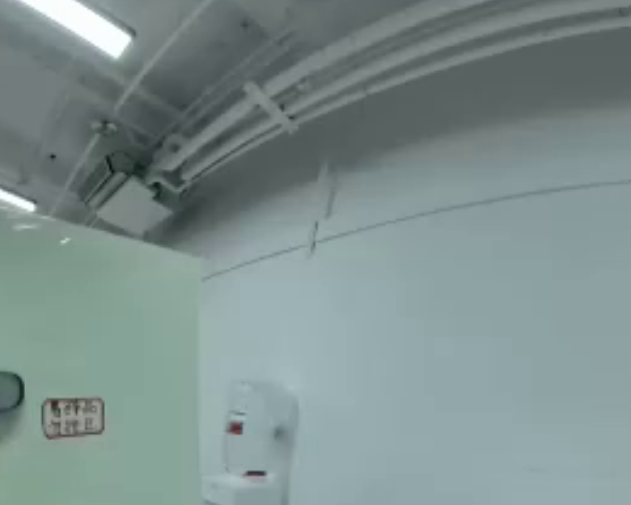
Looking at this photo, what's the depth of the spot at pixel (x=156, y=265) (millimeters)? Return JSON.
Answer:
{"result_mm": 354}
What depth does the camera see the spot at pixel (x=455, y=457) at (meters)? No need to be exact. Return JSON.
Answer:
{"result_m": 1.05}
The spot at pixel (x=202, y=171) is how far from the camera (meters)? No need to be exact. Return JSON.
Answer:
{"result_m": 2.71}
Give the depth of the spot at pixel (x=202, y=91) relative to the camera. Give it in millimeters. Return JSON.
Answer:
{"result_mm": 3022}
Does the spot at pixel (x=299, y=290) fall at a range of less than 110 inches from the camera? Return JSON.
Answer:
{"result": true}
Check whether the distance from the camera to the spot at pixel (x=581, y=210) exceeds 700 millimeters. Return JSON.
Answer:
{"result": true}
